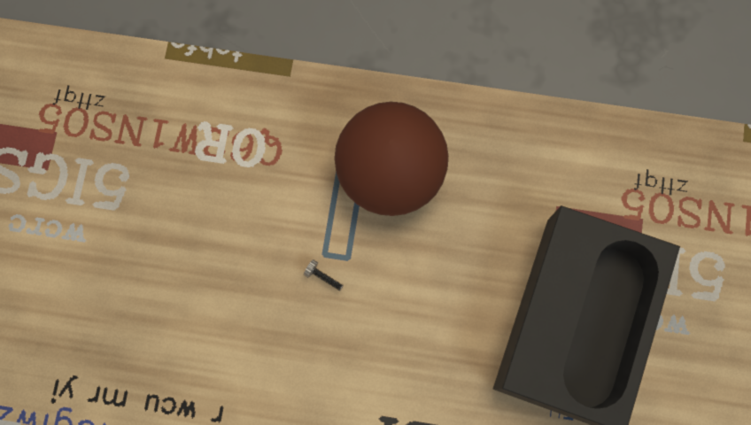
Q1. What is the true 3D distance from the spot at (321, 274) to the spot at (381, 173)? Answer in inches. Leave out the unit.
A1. 3

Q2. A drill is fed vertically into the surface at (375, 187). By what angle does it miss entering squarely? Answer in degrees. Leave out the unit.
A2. 48

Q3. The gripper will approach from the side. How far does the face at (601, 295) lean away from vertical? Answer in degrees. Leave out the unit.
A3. 90

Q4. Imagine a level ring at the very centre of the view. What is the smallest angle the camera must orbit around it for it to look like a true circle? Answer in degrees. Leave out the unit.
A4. 12

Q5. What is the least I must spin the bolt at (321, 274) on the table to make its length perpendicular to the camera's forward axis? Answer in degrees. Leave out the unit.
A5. 32

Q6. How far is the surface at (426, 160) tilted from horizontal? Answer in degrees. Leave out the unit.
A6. 38

